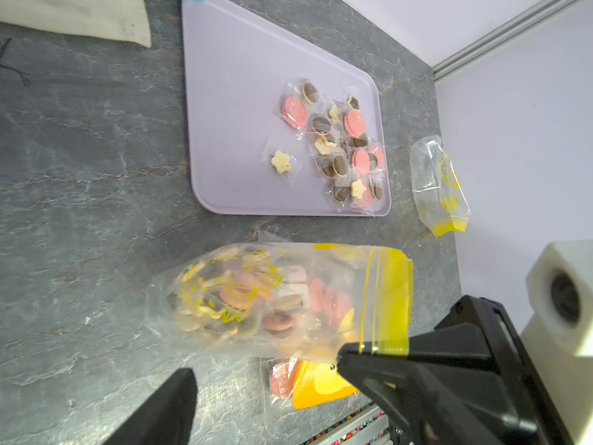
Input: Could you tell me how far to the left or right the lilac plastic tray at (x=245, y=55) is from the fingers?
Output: Left: 0.069 m
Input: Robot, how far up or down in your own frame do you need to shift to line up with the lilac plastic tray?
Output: Up: 0.120 m
